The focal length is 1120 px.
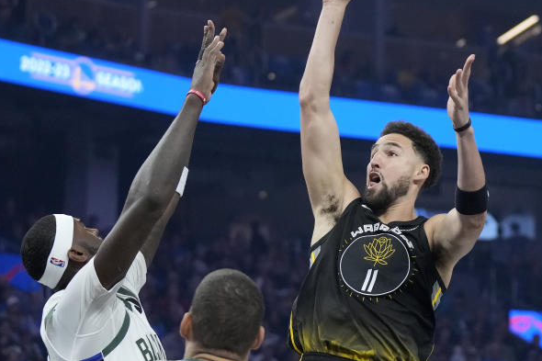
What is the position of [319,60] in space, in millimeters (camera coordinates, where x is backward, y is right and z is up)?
(-5194, 223, 557)

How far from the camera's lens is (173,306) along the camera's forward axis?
16691mm

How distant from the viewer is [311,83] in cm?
517

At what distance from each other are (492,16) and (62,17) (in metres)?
11.2

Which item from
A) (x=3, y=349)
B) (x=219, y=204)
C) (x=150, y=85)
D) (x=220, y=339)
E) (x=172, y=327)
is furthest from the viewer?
(x=219, y=204)

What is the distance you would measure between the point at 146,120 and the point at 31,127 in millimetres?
2530

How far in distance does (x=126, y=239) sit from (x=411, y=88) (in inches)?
771

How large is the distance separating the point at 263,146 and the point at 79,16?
15.8ft

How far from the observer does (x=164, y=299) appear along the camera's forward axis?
16.9 m

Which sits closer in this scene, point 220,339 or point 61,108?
point 220,339

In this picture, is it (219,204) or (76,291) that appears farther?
(219,204)

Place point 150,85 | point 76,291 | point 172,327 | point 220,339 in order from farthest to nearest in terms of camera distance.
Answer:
point 150,85, point 172,327, point 76,291, point 220,339

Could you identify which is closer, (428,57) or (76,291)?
(76,291)

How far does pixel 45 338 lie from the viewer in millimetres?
4375

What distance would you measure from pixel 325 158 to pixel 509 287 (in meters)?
17.4

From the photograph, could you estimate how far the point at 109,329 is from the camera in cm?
434

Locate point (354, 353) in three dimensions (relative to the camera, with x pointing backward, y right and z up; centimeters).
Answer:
(-457, 34, -70)

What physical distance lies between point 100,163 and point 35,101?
227 centimetres

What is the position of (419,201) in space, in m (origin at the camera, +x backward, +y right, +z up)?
(-25.08, 3.33, -0.47)

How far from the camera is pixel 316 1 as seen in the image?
25.1 m

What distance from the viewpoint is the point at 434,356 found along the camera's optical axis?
17878mm

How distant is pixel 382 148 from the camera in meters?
5.04

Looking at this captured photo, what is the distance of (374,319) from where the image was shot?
461cm
